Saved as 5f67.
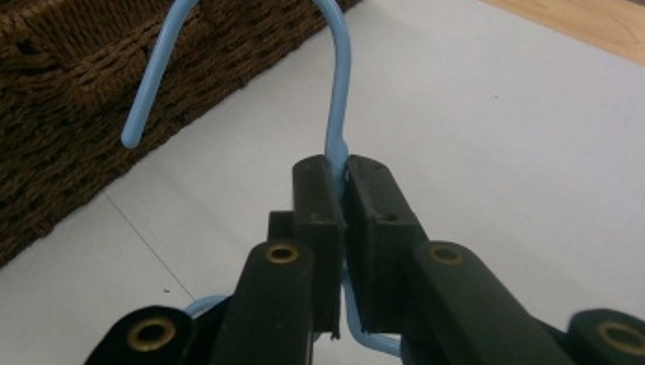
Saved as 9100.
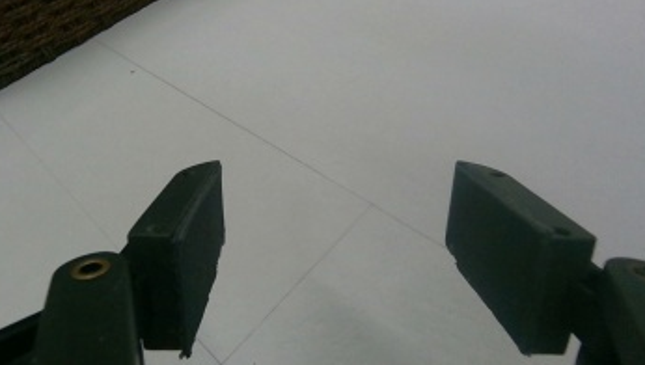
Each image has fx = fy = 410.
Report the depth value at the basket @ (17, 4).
27.2 cm.

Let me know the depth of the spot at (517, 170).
19.3 cm.

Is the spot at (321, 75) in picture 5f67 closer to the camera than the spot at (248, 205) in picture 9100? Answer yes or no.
No.

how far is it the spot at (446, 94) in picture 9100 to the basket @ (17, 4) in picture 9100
30.1 cm.

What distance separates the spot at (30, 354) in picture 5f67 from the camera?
18.9 cm.

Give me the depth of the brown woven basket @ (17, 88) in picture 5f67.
16.3 cm.

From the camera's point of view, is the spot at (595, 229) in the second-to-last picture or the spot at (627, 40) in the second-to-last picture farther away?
The spot at (627, 40) in the second-to-last picture.

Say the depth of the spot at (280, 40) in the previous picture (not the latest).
27.5 cm.

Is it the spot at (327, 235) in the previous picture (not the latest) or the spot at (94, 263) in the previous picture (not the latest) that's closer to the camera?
The spot at (327, 235) in the previous picture (not the latest).

